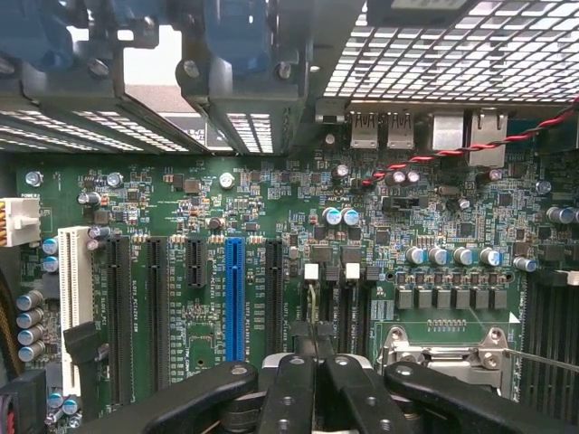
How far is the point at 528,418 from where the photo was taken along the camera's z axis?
7.9cm

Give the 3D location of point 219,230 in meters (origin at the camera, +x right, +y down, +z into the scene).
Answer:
(-0.037, 0.005, 0.190)

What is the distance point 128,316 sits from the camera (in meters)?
0.189

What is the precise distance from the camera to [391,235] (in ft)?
0.630

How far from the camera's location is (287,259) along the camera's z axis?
19.1 centimetres

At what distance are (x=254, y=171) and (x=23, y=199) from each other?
4.53 inches

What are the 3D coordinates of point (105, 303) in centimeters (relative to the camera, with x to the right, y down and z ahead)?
(-9.9, 4.4, 19.1)

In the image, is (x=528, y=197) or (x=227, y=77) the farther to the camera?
(x=528, y=197)

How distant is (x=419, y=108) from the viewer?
15.8 cm

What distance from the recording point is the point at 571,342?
0.197 meters

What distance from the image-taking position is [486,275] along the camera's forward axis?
19.5 cm

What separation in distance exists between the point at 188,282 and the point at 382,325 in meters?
0.106

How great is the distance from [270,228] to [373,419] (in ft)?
0.408

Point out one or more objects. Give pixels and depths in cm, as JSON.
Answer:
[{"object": "silver processor socket", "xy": [442, 348], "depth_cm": 19.2}, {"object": "green motherboard", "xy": [270, 225], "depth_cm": 19.0}]

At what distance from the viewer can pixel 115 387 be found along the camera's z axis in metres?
0.186

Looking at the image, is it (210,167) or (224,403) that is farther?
(210,167)

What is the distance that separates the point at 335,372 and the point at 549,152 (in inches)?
6.70

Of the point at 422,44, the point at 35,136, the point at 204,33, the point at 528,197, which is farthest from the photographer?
the point at 528,197
